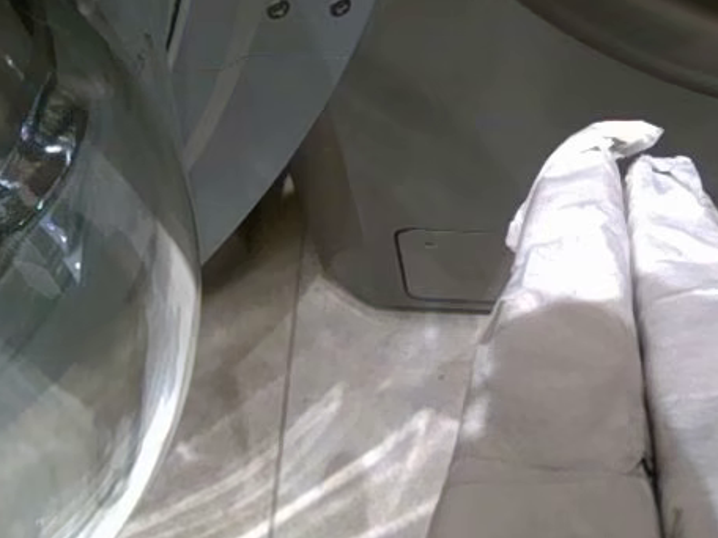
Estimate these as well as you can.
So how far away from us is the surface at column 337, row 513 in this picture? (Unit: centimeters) 72.6
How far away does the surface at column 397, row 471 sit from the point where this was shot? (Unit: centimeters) 73.3
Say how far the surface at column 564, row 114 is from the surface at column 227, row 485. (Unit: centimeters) 38.1
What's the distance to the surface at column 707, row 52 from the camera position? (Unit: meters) 0.471
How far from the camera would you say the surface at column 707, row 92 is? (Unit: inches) 18.6
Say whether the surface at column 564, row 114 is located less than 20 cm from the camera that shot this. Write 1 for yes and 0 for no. 0
